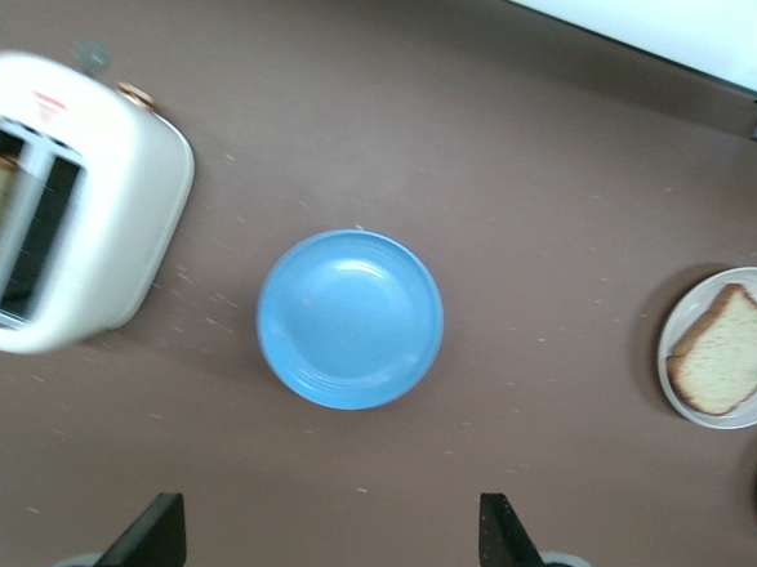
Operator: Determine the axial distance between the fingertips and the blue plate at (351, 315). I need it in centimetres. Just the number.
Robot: 39.3
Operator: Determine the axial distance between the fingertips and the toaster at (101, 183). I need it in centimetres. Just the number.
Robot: 21.5
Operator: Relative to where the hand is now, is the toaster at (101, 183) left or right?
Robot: left
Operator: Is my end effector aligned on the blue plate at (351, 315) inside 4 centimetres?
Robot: yes
